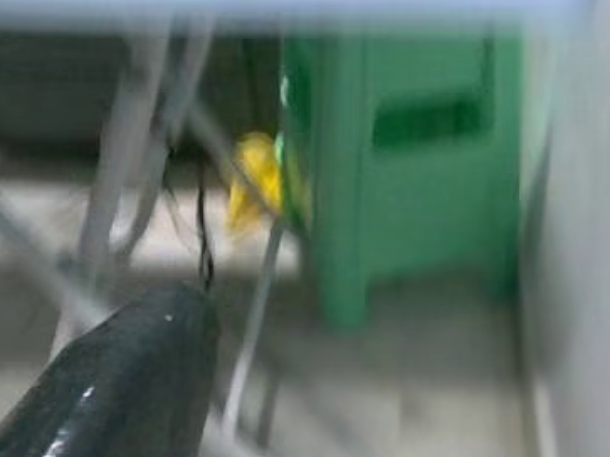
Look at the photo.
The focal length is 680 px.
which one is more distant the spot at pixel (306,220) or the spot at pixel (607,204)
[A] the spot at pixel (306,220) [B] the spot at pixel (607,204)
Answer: A
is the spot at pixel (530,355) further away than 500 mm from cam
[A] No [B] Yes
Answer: B
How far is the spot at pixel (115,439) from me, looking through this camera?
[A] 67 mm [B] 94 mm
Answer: A
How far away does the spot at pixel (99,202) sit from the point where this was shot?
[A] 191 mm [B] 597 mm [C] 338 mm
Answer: B
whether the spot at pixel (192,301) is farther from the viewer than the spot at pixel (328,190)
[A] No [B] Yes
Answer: A
